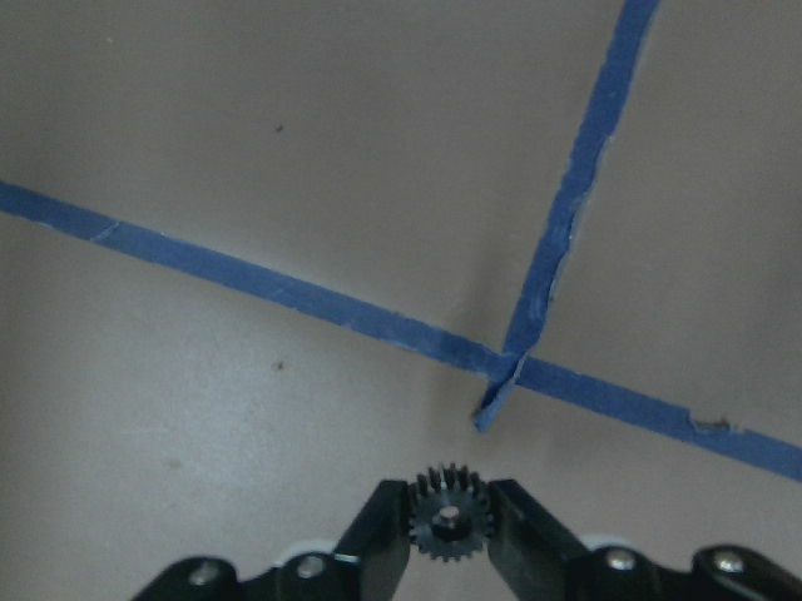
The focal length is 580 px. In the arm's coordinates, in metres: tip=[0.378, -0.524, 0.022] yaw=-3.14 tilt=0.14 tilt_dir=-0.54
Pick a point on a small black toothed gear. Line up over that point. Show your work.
Small black toothed gear: at (444, 516)
Spot straight below the gripper: (450, 480)
Offset right in the picture ≈ 0.000 m
Offset up in the picture ≈ 0.004 m
Picture right, in the arm's axes = (cos(yaw), sin(yaw)) = (cos(-3.14), sin(-3.14)) = (-1.000, -0.002)
Picture up, in the arm's axes = (-sin(yaw), cos(yaw)) = (0.002, -1.000)
Move = offset right · picture right + offset up · picture up = 0.000 · (-1.000, -0.002) + 0.004 · (0.002, -1.000) = (0.000, -0.004) m
Goal = tip + move = (0.378, -0.524) + (0.000, -0.004) = (0.378, -0.528) m
Distance to move = √(0.000² + (-0.004)²) = 0.004 m
Lined up already (within 0.02 m)? 0.004 < 0.02, so yes
